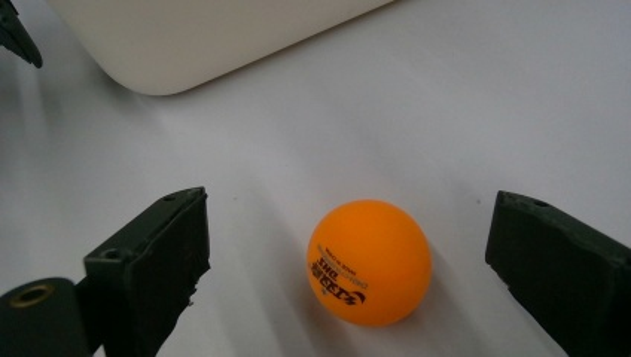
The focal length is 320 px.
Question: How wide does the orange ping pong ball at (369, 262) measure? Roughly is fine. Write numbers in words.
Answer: Four centimetres

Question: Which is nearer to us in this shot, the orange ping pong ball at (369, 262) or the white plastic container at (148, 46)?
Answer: The orange ping pong ball

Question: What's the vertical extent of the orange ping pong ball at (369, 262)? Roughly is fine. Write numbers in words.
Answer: Four centimetres

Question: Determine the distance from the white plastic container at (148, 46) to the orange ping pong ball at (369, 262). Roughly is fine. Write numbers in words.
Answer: Fourteen centimetres

